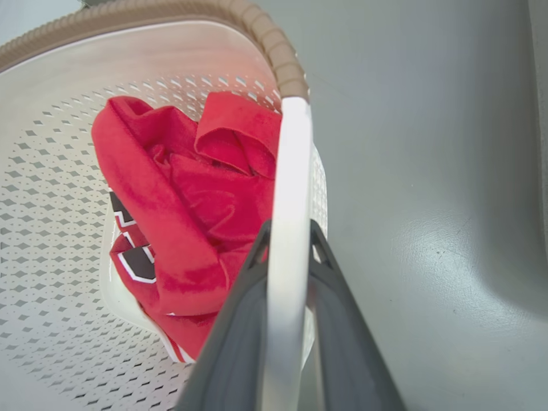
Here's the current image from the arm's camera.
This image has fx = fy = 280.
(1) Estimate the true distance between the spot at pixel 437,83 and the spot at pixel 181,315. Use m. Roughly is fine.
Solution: It's about 0.24 meters.
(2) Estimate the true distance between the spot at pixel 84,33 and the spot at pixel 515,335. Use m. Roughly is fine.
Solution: It's about 0.34 meters.
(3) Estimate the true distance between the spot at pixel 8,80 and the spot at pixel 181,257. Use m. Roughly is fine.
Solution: It's about 0.17 meters.
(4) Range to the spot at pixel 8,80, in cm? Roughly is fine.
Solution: Roughly 18 centimeters.
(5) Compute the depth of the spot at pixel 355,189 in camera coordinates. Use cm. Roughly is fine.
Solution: That's 22 centimeters.
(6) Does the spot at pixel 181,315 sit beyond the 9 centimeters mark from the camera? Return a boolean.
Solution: true
